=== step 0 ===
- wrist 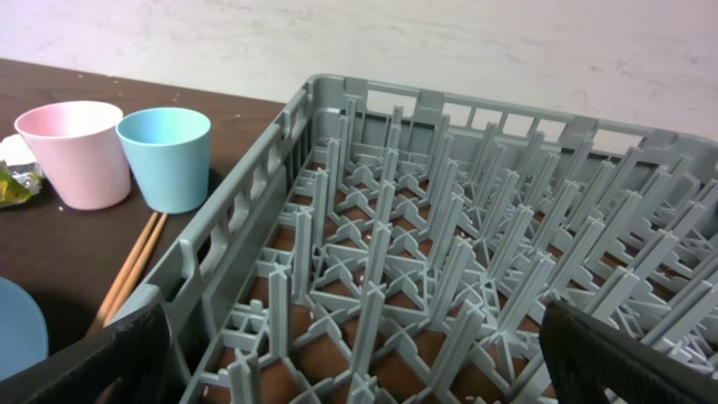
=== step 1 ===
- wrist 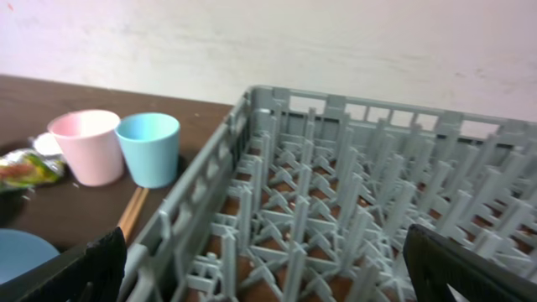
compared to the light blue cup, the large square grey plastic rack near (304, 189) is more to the right in this shot.
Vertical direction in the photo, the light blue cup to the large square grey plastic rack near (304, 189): down.
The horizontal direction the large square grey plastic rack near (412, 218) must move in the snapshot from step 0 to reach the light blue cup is left.
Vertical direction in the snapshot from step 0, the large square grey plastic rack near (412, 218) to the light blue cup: up.
